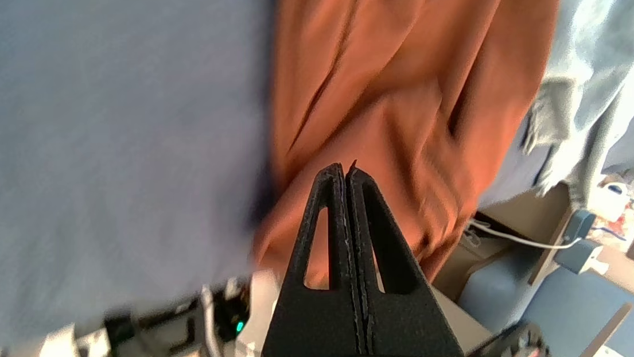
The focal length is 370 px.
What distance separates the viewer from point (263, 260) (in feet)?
0.740

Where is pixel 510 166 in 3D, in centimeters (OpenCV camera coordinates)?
(23.7, -1.5, 45.9)

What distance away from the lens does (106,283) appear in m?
0.203

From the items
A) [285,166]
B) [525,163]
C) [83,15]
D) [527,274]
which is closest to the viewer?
[83,15]

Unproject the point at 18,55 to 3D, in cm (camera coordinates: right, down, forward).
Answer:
(-10.3, -4.2, 12.8)

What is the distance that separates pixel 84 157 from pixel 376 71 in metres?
0.155

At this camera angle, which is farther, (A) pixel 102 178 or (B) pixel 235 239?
(B) pixel 235 239

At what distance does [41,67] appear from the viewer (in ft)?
0.438

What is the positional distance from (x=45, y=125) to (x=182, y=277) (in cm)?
12.8

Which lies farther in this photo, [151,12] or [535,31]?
[535,31]

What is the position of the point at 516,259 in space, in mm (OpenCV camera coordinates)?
(717, 289, 1338)

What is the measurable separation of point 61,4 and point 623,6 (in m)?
0.532

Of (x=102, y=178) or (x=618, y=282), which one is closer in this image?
(x=102, y=178)

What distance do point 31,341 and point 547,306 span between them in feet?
4.905

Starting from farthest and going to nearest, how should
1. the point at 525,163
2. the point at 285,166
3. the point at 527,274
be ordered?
the point at 527,274
the point at 525,163
the point at 285,166

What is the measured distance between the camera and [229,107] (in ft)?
0.608

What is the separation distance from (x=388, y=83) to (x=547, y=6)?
0.125 metres

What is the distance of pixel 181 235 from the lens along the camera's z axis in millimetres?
214

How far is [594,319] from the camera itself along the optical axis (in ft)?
4.049

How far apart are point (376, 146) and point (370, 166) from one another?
0.041 feet

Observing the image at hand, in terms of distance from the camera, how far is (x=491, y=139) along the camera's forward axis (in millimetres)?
282

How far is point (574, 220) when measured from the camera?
1.115 m

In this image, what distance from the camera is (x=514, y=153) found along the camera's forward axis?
443 millimetres
